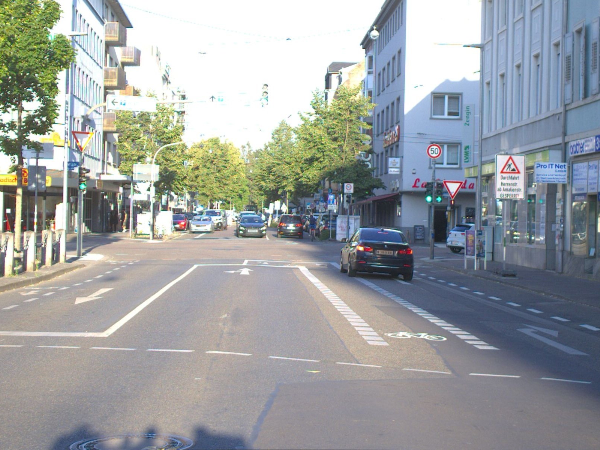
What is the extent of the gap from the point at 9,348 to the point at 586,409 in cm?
685

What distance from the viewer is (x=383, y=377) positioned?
12.4 meters

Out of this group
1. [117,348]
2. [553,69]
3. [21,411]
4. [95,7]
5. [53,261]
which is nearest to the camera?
[21,411]

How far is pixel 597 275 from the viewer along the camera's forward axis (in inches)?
1394

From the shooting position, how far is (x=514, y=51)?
158ft

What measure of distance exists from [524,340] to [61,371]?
7441 mm

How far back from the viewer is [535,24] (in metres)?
44.8

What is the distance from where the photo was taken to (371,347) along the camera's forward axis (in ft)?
50.0

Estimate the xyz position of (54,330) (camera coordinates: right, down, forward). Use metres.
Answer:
(-3.17, 1.36, 16.57)

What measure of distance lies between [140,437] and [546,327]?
12.6 meters

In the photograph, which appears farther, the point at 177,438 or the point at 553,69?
the point at 553,69

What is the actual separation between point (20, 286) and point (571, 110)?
18.8 m

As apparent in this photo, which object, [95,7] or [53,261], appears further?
[95,7]

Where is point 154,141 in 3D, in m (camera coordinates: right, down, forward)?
(-8.91, -5.09, 78.42)

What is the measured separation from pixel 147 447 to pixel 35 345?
22.2 ft

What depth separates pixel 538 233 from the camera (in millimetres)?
43271

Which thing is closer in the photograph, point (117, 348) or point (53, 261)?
point (117, 348)

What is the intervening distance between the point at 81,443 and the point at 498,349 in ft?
28.1

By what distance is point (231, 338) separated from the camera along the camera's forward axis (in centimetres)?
1541

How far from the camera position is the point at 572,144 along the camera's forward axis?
38738 millimetres

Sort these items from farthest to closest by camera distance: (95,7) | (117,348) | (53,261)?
1. (95,7)
2. (53,261)
3. (117,348)

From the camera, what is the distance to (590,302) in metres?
26.0

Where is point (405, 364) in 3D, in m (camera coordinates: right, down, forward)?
(1.11, 1.46, 13.57)
